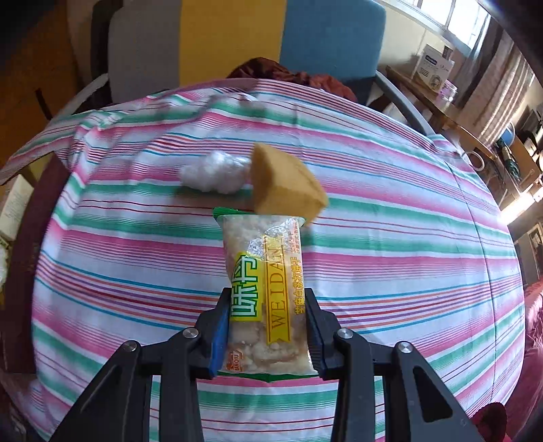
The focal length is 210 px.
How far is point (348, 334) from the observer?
0.075 metres

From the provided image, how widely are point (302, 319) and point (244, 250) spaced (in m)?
0.046

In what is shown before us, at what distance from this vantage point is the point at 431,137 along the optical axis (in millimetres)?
352

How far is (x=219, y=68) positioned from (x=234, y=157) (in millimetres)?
682

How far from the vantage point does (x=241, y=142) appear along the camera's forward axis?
0.755ft

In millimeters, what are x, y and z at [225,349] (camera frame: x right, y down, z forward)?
(-20, 54, 89)

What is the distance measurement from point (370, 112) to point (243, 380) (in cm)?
41.9

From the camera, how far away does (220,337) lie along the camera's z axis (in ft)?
0.266

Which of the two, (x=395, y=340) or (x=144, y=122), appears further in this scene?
(x=144, y=122)

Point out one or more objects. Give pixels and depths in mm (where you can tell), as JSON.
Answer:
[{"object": "clear yellow-green snack packet", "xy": [264, 292]}, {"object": "white wad", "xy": [213, 171], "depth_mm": 168}]

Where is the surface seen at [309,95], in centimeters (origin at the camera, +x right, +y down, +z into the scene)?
(6.8, -22.6, 27.1)

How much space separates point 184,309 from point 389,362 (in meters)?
0.139

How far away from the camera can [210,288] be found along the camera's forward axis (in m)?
0.154

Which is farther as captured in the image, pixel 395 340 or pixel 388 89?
pixel 388 89

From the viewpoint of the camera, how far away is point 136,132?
230 millimetres

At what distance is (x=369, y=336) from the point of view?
0.480 feet

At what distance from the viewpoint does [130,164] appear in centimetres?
19.2

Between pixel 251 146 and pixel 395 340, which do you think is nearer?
pixel 395 340
